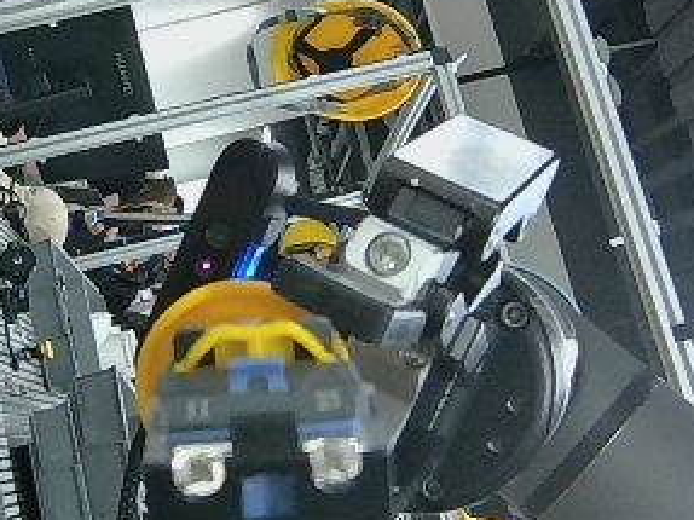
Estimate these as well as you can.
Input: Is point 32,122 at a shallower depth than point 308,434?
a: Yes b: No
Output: b: No
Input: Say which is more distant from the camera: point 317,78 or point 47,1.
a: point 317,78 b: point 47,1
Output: a: point 317,78
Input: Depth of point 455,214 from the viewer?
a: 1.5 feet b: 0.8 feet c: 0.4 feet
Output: b: 0.8 feet
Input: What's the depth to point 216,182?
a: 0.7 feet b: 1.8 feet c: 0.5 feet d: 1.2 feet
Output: d: 1.2 feet
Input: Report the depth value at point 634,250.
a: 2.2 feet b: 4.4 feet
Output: b: 4.4 feet
